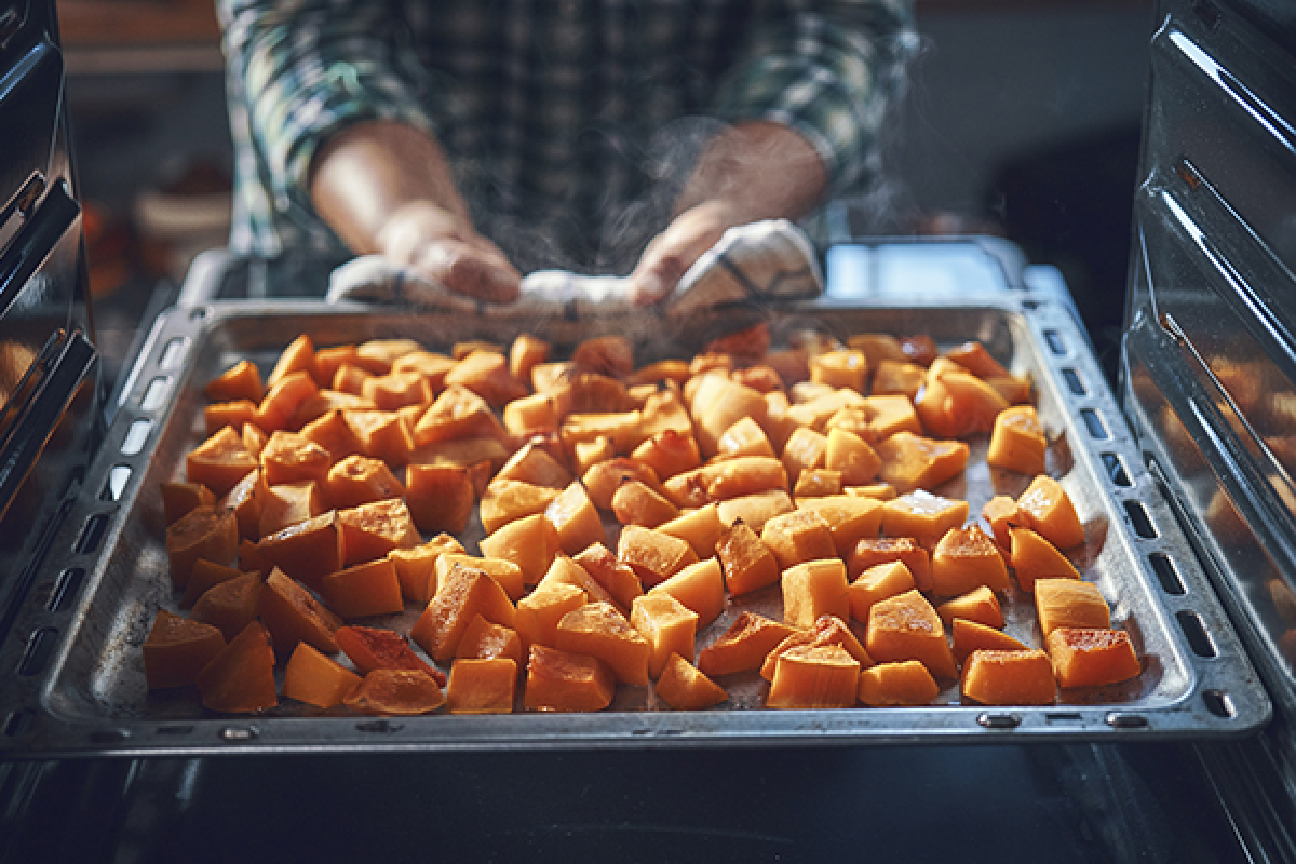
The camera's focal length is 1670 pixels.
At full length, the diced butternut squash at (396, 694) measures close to 37 mm.
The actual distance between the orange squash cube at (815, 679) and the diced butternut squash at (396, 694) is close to 160 mm.
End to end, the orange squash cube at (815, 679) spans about 34 mm.
